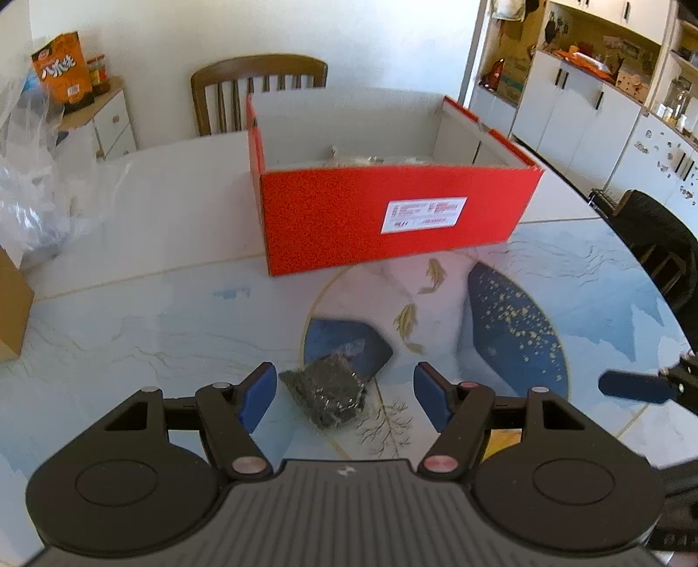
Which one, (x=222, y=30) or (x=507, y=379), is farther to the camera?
(x=222, y=30)

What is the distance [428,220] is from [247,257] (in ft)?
0.569

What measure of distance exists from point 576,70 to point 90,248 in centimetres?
255.0

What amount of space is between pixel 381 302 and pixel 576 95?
7.617 feet

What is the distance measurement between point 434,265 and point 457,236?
0.040m

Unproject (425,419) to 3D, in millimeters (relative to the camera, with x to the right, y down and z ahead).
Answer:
(59, 94, 217)

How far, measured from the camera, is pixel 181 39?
0.704 m

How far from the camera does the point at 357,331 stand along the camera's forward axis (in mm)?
261

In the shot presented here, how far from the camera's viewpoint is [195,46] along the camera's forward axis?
2.428ft

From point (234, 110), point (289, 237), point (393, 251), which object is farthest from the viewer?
point (234, 110)

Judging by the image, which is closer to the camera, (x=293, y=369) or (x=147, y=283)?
(x=293, y=369)

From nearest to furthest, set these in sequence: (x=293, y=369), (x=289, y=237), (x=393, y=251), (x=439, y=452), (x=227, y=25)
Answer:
(x=439, y=452) < (x=293, y=369) < (x=289, y=237) < (x=393, y=251) < (x=227, y=25)

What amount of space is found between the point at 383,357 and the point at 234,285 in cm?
14.4

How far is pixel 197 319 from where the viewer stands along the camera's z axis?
253 mm

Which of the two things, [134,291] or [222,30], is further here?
[222,30]

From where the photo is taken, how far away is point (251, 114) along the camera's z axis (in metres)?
0.290

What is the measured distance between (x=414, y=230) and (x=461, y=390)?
0.701 ft

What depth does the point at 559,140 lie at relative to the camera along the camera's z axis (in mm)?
1762

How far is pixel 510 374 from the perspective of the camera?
0.800 feet

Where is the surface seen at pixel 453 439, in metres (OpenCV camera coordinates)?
(0.025, 0.034, 0.066)

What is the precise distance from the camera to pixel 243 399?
98 millimetres

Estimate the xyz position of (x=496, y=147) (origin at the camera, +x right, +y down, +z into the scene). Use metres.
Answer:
(0.177, -0.167, 0.325)

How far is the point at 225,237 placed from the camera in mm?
317
